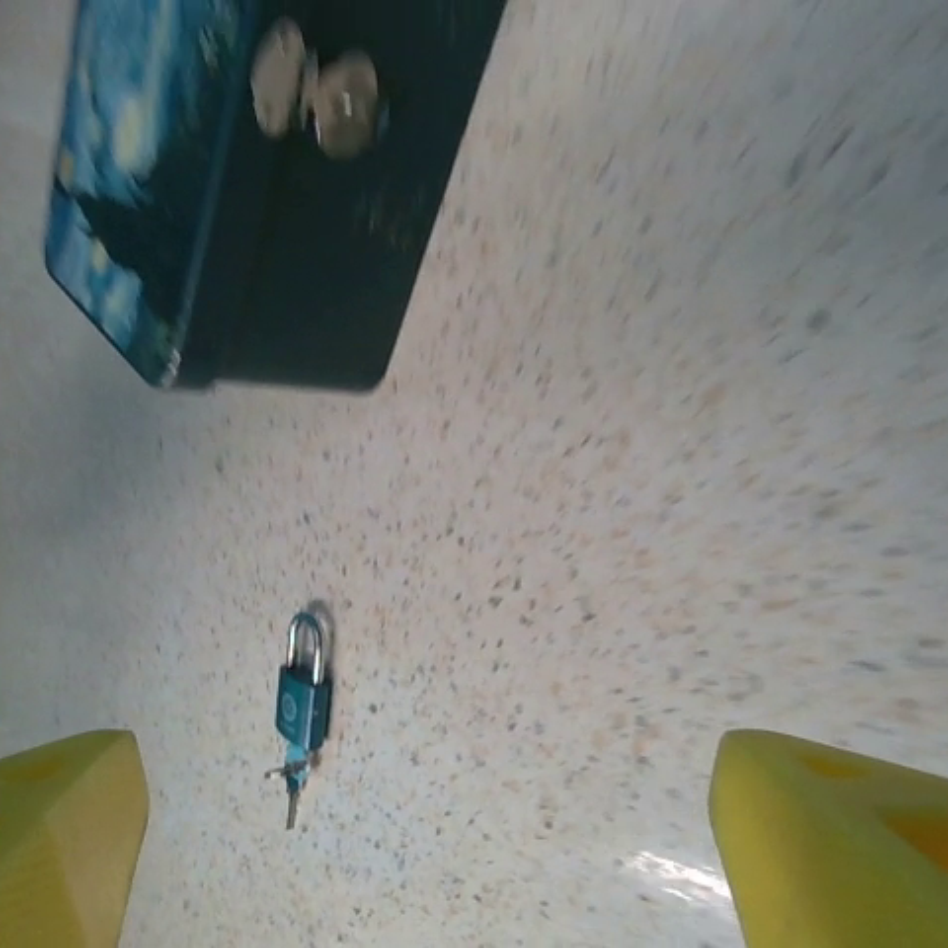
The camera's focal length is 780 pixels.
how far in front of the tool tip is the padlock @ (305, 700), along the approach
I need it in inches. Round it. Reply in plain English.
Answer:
Depth-wise, along the approach, the padlock @ (305, 700) lies in front of the fingers by 6 in.
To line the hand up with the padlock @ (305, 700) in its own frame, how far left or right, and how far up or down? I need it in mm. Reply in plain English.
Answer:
The in-plane displacement from the gripper axis to the padlock @ (305, 700) amounts to 42 mm to the left and 121 mm down.
